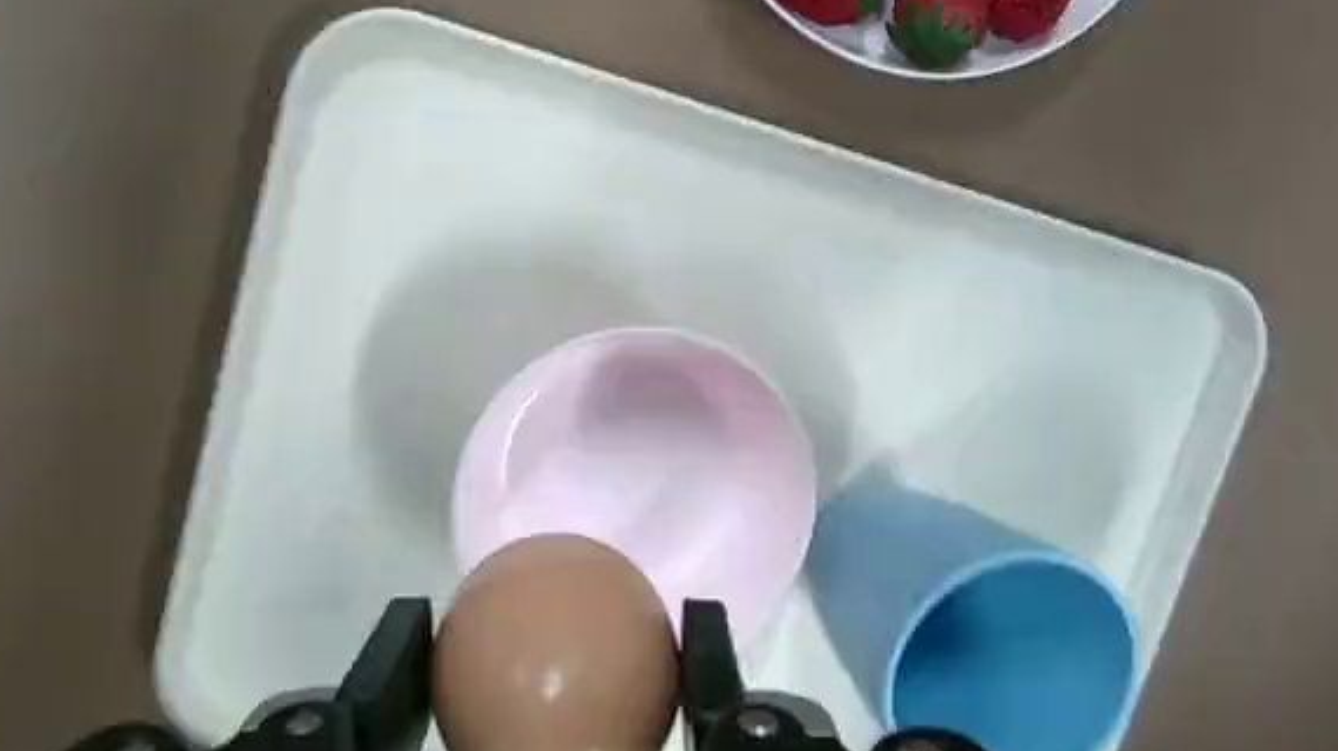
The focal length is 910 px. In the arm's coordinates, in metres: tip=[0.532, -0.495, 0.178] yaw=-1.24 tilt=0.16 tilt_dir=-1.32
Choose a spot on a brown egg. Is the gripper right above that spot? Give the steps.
Brown egg: pixel (555, 677)
Spot straight below the gripper: (561, 657)
Error right in the picture ≈ -0.003 m
Error up in the picture ≈ 0.010 m (as if seen from straight overhead; perspective puts the point's pixel below the landing spot)
Picture right, in the arm's axes = (cos(yaw), sin(yaw)) = (cos(-1.24), sin(-1.24)) = (0.325, -0.946)
Picture up, in the arm's axes = (-sin(yaw), cos(yaw)) = (0.946, 0.325)
Move = error right · picture right + error up · picture up = -0.003 · (0.325, -0.946) + 0.010 · (0.946, 0.325) = (0.008, 0.006) m
Target = tip + move = (0.532, -0.495) + (0.008, 0.006) = (0.540, -0.489) m
Distance to move = √(0.008² + 0.006²) = 0.010 m
Lined up (within 0.02 m)? 0.010 < 0.02, so yes
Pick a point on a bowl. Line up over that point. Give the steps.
Bowl: pixel (639, 456)
Spot straight below the gripper: (561, 657)
Error right in the picture ≈ 0.042 m
Error up in the picture ≈ -0.007 m (as if seen from straight overhead; perspective puts the point's pixel above the landing spot)
Picture right, in the arm's axes = (cos(yaw), sin(yaw)) = (cos(-1.24), sin(-1.24)) = (0.325, -0.946)
Picture up, in the arm's axes = (-sin(yaw), cos(yaw)) = (0.946, 0.325)
Move = error right · picture right + error up · picture up = 0.042 · (0.325, -0.946) + (-0.007) · (0.946, 0.325) = (0.007, -0.042) m
Target = tip + move = (0.532, -0.495) + (0.007, -0.042) = (0.539, -0.537) m
Distance to move = √(0.007² + (-0.042)²) = 0.043 m
Lined up before moving (within 0.02 m)? 0.043 ≥ 0.02, so no
